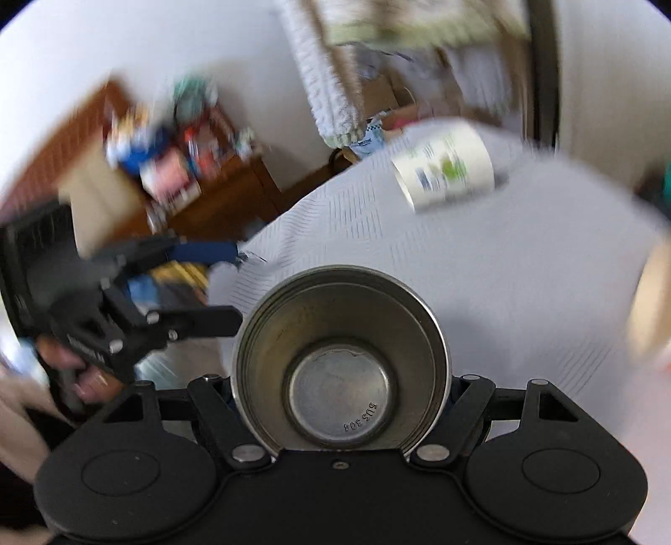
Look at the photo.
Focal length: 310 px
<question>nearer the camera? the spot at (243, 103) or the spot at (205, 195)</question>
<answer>The spot at (205, 195).</answer>
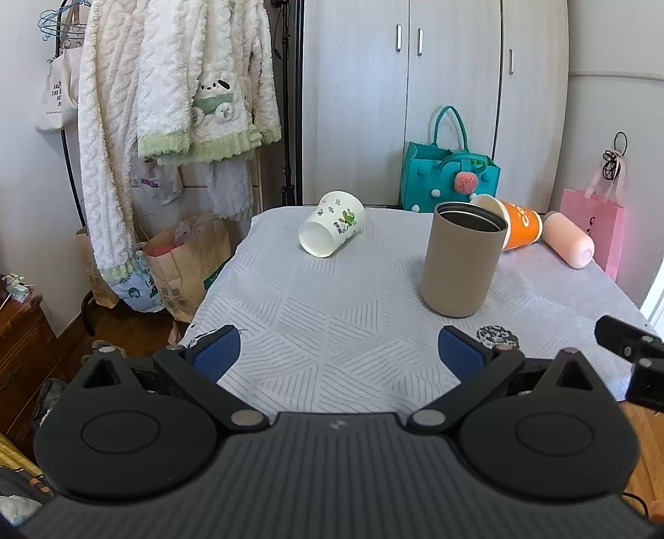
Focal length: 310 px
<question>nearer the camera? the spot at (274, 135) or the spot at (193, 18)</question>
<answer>The spot at (193, 18).</answer>
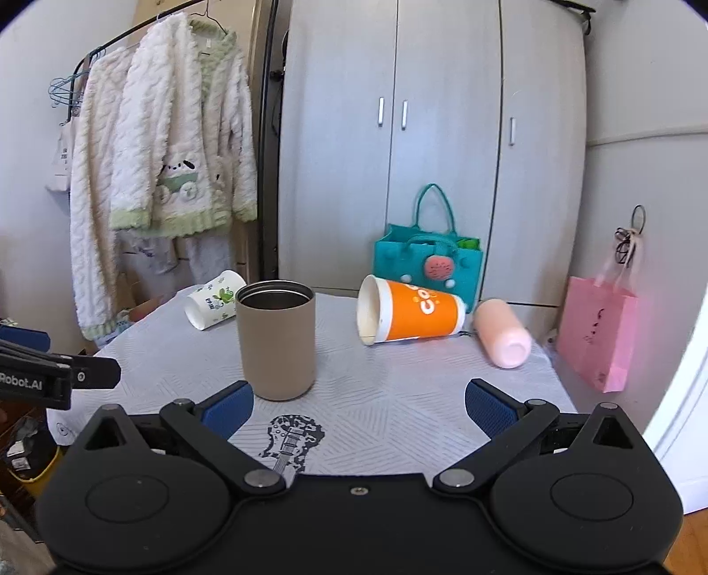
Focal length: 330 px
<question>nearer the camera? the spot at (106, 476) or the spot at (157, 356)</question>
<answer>The spot at (106, 476).</answer>
